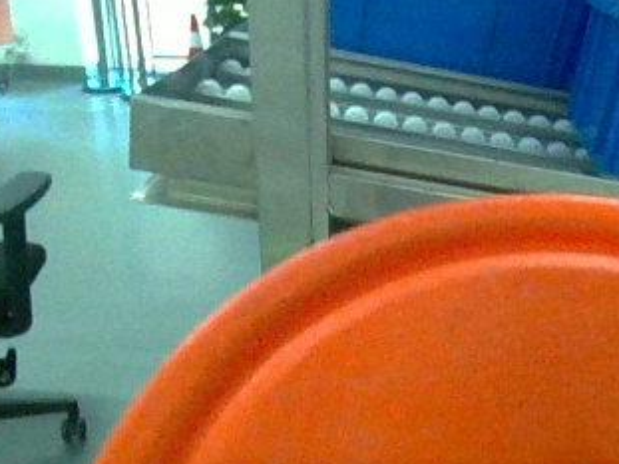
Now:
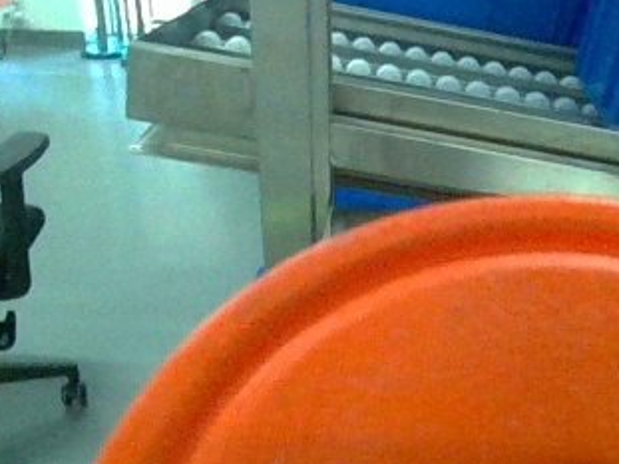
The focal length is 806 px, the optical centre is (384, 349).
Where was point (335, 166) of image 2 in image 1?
[333, 215]
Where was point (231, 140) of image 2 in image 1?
[232, 189]
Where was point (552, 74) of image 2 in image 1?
[545, 118]
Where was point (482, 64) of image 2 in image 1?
[477, 109]
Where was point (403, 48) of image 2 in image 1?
[399, 94]
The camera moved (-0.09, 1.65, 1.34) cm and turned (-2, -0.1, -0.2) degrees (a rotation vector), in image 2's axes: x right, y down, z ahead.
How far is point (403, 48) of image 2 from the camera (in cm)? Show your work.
Same point in image 1: (399, 94)
Lens distortion: small
Without the rotation = (399, 94) rotated by (2, 0.1, 0.2) degrees = (402, 63)
Disparity in y = 63 - 48 = 15 px
Pixels from centre = 63 - 349 = -286 px
Depth = (focal length * move down - pixels from centre * move ahead) / disparity = (806 * 1.65 - (-286) * 1.34) / 15 = (1329.9 - (-383.24)) / 15 = 1713.14 / 15 = 114.2 cm
